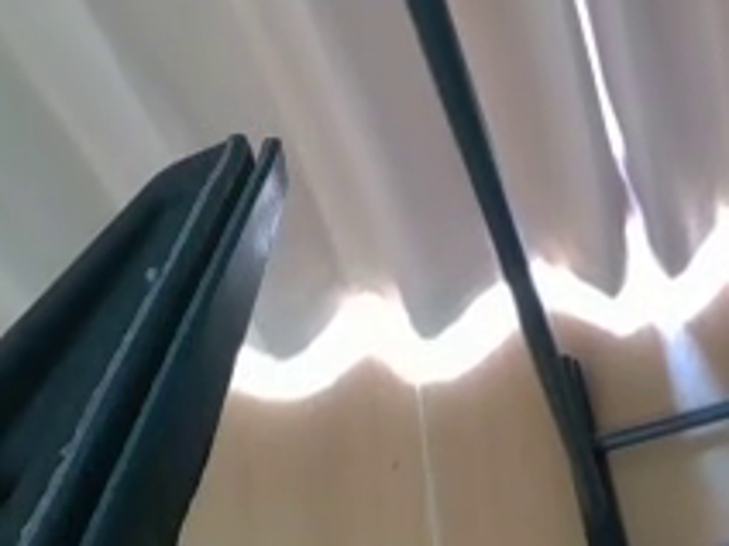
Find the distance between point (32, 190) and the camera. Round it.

about 104cm

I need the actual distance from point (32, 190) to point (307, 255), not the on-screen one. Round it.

about 26cm

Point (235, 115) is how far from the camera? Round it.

about 100cm

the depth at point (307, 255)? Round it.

about 115cm

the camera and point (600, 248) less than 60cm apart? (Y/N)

N

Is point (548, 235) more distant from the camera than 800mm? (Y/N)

Y

